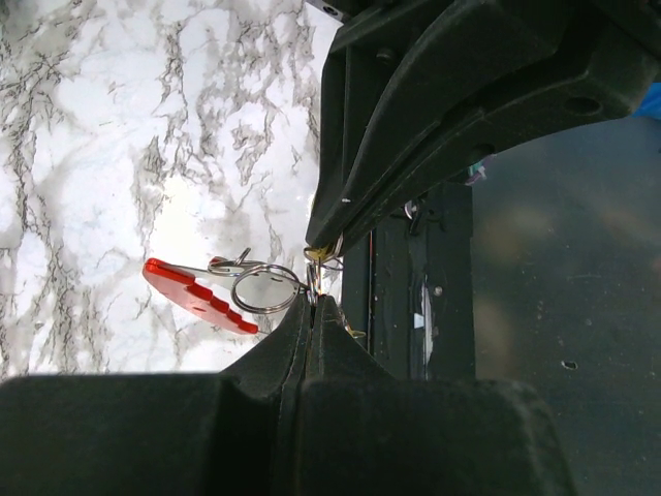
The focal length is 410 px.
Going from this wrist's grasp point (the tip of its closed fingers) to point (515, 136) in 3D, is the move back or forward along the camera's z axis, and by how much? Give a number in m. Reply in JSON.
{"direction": "back", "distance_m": 0.034}

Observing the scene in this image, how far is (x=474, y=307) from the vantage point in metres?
0.474

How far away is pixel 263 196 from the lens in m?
0.432

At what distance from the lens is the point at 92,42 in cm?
41.6

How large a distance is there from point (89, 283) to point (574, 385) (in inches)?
21.63

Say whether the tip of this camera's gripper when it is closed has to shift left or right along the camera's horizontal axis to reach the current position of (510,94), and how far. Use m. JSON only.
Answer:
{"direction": "right", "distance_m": 0.051}

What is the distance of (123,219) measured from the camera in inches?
15.25

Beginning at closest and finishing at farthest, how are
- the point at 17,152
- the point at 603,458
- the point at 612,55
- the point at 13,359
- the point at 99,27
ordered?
1. the point at 612,55
2. the point at 13,359
3. the point at 17,152
4. the point at 99,27
5. the point at 603,458

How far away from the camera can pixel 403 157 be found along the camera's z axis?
13.0cm

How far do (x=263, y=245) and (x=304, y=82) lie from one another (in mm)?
205

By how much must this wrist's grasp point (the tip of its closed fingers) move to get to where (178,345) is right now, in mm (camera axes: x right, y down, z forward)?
(-139, 68, 228)

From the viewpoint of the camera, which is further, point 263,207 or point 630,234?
point 630,234

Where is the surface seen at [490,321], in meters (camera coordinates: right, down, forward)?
(0.185, 0.081, 0.475)

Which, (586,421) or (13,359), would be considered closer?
(13,359)

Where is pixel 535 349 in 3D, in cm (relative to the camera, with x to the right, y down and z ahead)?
(24.4, 11.7, 48.5)

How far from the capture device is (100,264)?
0.373 metres

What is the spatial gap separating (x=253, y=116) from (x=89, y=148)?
16.8 cm

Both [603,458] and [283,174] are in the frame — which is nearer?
[283,174]

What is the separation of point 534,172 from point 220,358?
463mm

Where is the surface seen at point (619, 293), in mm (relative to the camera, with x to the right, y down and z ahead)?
(386, 55, 541)

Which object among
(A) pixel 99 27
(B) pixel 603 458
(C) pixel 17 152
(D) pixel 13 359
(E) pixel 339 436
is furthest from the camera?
(B) pixel 603 458

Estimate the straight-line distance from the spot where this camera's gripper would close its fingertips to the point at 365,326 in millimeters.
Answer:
296

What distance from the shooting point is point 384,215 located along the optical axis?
0.503 ft

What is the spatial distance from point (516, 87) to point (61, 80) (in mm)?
455

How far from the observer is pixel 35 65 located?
0.395 m

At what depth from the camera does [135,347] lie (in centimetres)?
36.6

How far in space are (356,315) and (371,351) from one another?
41 mm
